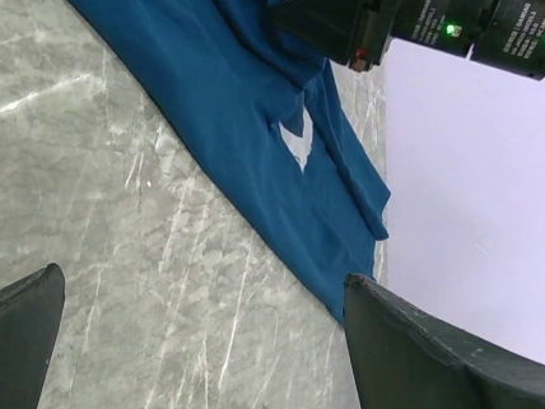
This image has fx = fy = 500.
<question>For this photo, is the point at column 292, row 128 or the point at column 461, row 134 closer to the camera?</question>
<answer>the point at column 292, row 128</answer>
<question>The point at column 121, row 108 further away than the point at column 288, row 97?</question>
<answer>no</answer>
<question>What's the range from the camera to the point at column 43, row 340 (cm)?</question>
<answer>12.7cm</answer>
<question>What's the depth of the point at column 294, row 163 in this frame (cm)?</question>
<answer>51.7cm</answer>
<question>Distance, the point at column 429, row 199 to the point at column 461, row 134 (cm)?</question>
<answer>11.4cm</answer>
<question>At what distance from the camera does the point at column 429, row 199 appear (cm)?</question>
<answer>84.4cm</answer>
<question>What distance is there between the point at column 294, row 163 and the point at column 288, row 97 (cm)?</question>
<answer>7.4cm</answer>
